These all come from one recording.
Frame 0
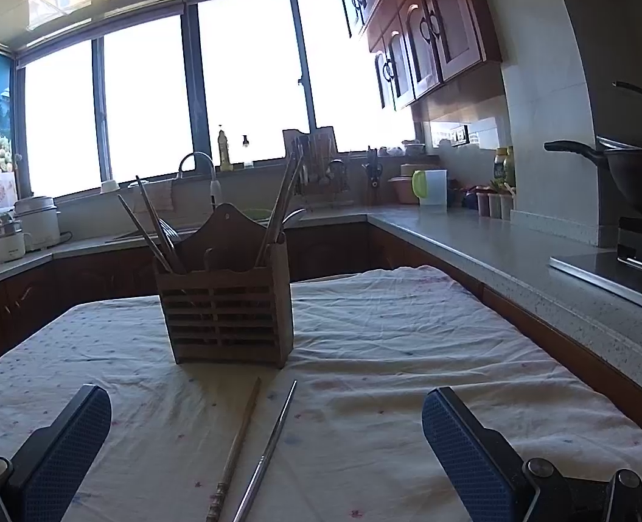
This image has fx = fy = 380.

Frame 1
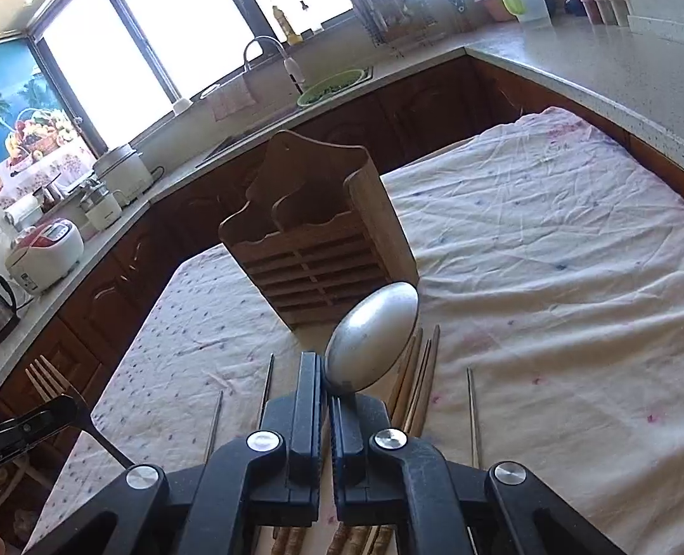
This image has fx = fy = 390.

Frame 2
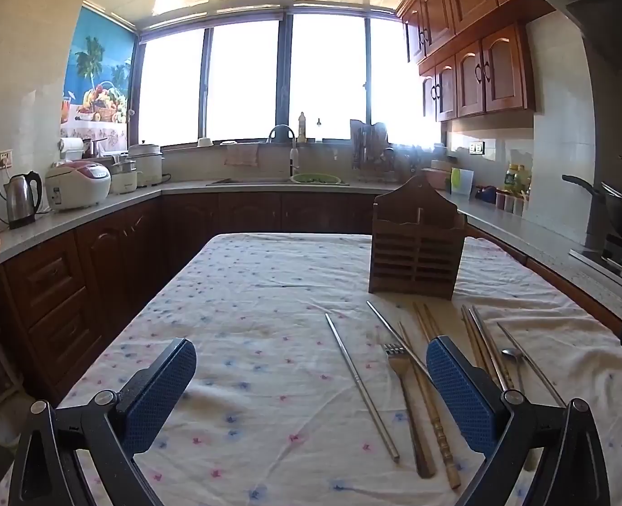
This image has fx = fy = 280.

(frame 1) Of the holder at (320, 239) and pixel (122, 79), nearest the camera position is the holder at (320, 239).
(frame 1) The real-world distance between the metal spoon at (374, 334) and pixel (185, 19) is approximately 91.4 inches.
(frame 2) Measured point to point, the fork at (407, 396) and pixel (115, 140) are 96.9 inches apart.
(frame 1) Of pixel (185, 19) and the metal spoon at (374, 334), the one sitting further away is pixel (185, 19).
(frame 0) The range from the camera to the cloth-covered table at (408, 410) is 12.2 inches.
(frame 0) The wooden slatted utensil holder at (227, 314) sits 16.1 inches from the camera.
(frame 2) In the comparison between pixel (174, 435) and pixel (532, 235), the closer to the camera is pixel (174, 435).
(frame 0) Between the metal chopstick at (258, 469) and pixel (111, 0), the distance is 103.7 inches.
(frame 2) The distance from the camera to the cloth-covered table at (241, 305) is 15.0 inches.
